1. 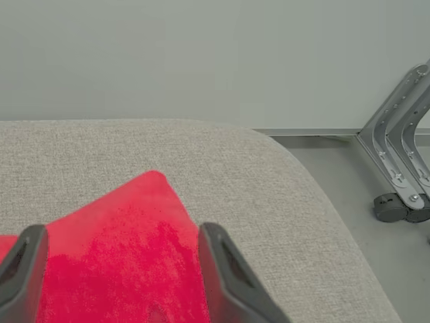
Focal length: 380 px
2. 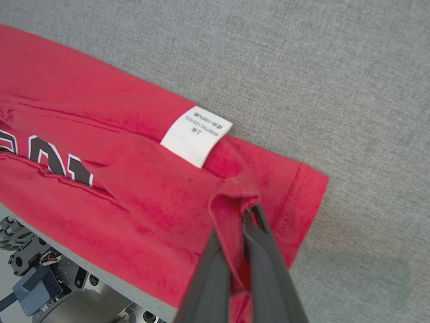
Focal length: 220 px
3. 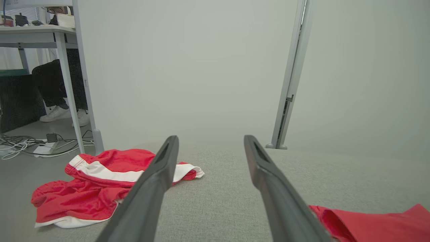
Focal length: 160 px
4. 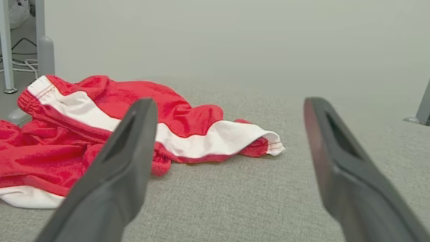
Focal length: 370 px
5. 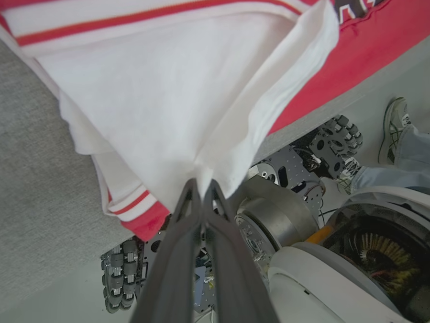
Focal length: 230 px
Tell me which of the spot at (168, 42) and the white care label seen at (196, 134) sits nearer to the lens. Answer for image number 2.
The white care label seen at (196, 134)
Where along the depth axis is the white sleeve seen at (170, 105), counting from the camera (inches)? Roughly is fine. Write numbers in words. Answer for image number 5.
Five inches
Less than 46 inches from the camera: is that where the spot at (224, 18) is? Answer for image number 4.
Yep
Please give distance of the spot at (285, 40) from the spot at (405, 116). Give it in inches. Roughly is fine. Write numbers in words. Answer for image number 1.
Fourteen inches
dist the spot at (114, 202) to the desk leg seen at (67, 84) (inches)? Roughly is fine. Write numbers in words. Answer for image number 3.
Forty-two inches
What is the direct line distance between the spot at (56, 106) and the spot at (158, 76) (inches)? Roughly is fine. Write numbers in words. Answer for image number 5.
Two inches
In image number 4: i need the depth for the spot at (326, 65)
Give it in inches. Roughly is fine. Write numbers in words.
Thirty-three inches
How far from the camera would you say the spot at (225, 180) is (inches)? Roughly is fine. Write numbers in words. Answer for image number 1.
Eleven inches
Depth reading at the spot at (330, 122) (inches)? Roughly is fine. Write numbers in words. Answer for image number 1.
Thirty-four inches
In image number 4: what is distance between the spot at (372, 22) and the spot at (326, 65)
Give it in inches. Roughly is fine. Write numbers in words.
Six inches
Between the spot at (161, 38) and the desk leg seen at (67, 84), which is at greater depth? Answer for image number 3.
The desk leg seen at (67, 84)
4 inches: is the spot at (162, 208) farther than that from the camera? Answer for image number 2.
Yep
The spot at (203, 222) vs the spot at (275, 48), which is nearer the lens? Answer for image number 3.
The spot at (203, 222)
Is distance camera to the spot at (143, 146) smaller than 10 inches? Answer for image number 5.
Yep
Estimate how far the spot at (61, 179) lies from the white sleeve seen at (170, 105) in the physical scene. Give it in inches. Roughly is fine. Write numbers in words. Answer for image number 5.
Three inches
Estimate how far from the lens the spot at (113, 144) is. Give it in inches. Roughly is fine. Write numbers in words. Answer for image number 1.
Eleven inches
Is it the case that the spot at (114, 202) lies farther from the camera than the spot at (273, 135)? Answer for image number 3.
Nope
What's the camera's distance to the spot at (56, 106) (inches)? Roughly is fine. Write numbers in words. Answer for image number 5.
Five inches
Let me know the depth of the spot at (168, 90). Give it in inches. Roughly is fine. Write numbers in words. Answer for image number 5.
Five inches
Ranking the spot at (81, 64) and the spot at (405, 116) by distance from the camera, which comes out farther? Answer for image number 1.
The spot at (405, 116)
